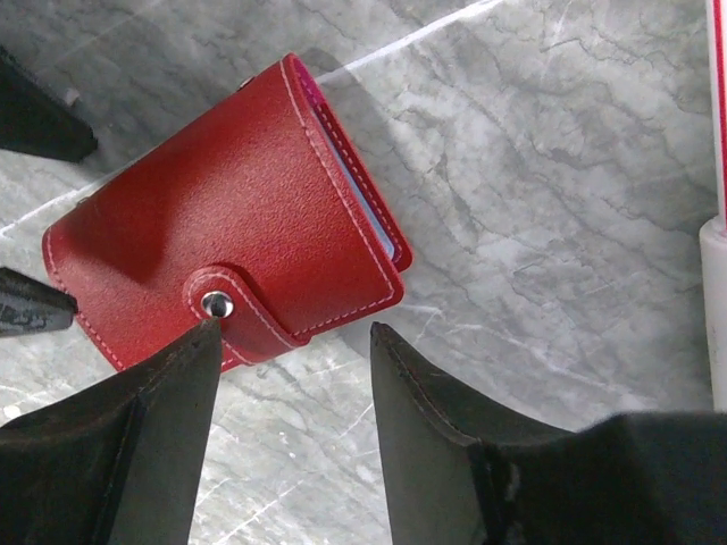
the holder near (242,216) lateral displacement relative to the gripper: Left by 0.014 meters
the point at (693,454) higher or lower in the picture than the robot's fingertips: Lower
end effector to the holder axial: 0.021 meters
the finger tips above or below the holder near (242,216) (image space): Below
